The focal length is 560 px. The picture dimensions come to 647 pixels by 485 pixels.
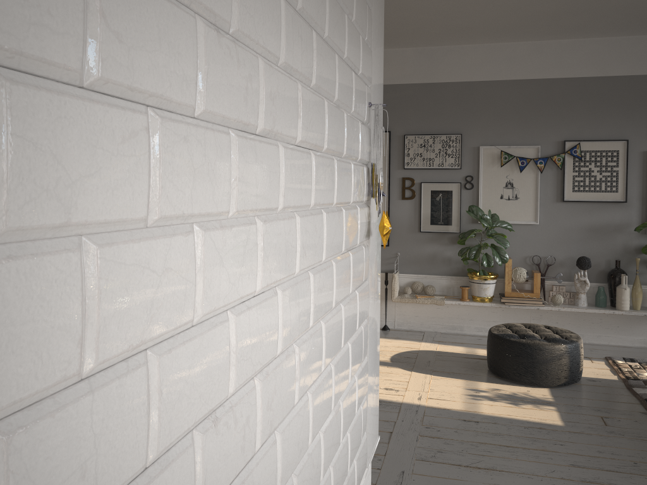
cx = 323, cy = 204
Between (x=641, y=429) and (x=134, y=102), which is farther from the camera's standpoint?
(x=641, y=429)

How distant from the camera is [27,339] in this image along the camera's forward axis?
39 cm

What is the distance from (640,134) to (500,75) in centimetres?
144

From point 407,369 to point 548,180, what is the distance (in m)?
2.44

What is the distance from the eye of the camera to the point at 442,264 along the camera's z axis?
589 cm

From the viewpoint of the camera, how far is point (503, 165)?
565cm

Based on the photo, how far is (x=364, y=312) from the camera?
5.47 feet

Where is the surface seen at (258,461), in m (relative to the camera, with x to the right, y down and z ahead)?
(-0.10, 0.39, 0.84)

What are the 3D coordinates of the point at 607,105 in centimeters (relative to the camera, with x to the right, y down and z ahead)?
(277, -96, 545)

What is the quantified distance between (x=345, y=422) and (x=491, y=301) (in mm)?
4424

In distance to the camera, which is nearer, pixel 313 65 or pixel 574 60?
pixel 313 65

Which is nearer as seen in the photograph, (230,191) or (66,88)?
(66,88)

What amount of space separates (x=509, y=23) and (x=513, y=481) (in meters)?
3.81

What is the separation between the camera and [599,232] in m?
5.49

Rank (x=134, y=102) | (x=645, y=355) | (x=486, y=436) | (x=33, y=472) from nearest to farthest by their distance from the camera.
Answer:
(x=33, y=472)
(x=134, y=102)
(x=486, y=436)
(x=645, y=355)

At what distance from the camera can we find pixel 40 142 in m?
0.40

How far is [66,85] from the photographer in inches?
17.2

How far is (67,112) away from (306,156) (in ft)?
2.14

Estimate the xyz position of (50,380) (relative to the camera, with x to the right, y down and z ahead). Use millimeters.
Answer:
(-203, 131, 416)

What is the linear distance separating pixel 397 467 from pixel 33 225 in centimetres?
300

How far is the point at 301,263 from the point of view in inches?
40.6

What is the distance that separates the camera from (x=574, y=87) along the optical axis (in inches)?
217

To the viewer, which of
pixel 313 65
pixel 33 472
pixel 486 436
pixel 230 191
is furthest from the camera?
pixel 486 436
